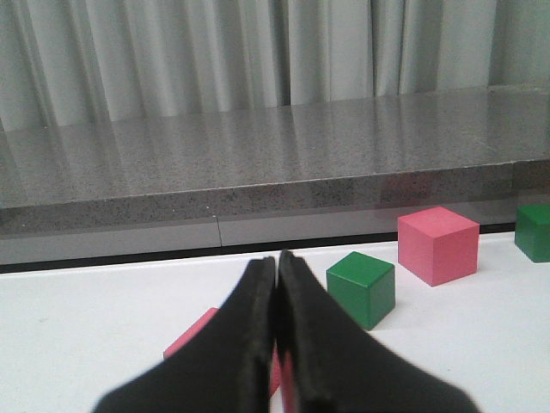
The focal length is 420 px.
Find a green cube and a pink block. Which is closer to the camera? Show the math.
Green cube: pixel (359, 280), depth ~ 39.6 cm
Pink block: pixel (438, 240), depth ~ 43.9 cm
Depths: 39.6 < 43.9
Closer: green cube
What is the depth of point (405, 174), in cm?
52.1
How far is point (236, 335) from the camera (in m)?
0.078
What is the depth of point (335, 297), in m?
0.418
